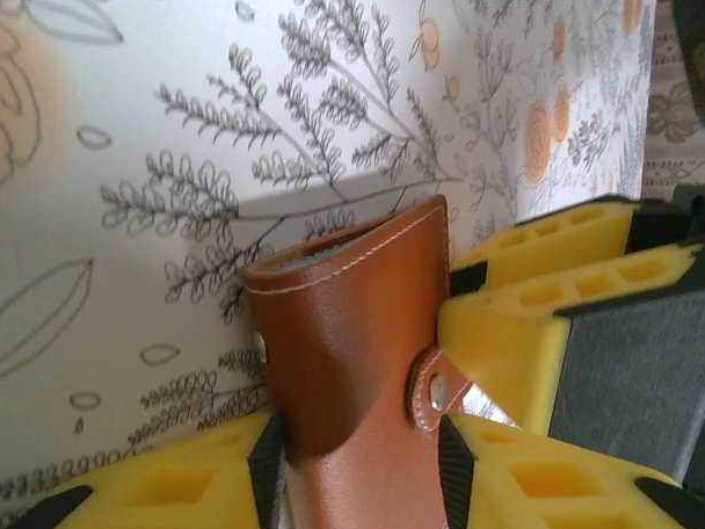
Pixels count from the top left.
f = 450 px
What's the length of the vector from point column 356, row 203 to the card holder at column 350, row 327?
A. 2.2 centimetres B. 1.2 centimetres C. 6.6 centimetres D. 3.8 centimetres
D.
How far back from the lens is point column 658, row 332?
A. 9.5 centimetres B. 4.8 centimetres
A.
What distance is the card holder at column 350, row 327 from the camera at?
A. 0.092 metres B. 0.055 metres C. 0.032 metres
A.
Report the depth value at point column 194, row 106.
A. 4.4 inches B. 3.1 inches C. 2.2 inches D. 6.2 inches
B.
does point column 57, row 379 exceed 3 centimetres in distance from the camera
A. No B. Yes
B.
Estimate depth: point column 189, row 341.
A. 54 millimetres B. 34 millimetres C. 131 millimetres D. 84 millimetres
D.
